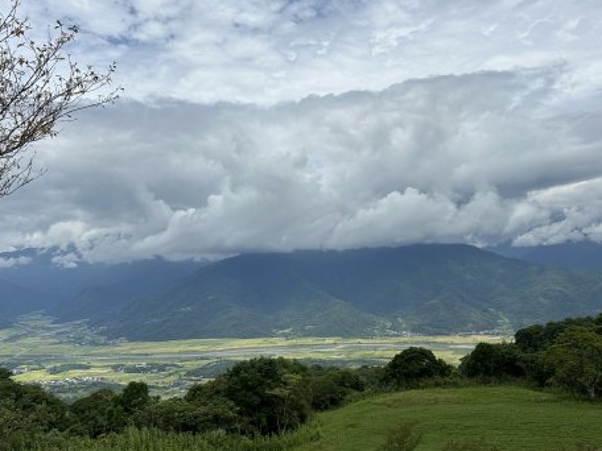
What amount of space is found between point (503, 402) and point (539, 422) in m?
11.2

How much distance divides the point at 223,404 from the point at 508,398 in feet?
108

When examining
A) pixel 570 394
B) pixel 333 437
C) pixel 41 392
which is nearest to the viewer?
pixel 333 437

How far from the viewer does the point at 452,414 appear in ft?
172

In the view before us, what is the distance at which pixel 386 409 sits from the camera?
6111 cm

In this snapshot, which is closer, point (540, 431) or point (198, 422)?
point (540, 431)

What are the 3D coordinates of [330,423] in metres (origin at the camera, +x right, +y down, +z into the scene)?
(3.40, 22.44, 58.45)

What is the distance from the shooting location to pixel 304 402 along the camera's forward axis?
64.5 metres

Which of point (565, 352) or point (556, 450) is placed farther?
point (565, 352)

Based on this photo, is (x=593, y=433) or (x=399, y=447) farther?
(x=593, y=433)

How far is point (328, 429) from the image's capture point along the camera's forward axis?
183 ft

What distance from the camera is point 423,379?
258ft

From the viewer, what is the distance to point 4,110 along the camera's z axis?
372 inches

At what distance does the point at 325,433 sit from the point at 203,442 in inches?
545

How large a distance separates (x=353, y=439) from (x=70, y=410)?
42893mm

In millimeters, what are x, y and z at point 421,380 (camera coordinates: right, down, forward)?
(18431, 23626, 78262)

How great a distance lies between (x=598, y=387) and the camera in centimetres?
5806

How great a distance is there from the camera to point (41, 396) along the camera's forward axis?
68.9 meters

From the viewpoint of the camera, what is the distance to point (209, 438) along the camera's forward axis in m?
47.6

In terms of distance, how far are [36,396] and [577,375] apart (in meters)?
66.5

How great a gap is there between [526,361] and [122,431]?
55572mm

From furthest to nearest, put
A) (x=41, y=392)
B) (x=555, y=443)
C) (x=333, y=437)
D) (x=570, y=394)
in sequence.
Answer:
1. (x=41, y=392)
2. (x=570, y=394)
3. (x=333, y=437)
4. (x=555, y=443)

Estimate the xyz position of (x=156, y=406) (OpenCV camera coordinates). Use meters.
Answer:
(-15.16, 19.11, 55.05)
